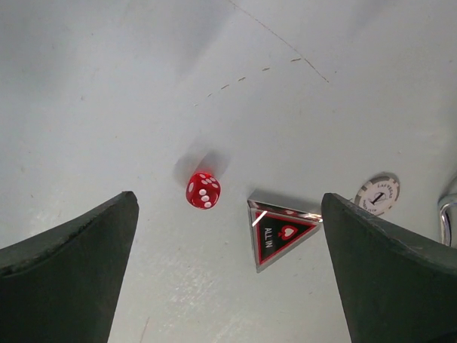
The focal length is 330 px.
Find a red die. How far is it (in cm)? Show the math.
Pixel: (203, 186)
Endpoints: (197, 207), (209, 173)
Size in pixels = sqrt((209 - 197)**2 + (207 - 173)**2) = 36 px
Actual size ~ 2.4 cm
Depth = focal length * actual size / size in pixels = 330 * 2.4 / 36 = 22.0 cm
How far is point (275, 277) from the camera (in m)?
0.289
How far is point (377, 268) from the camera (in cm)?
9.4
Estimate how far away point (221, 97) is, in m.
0.196
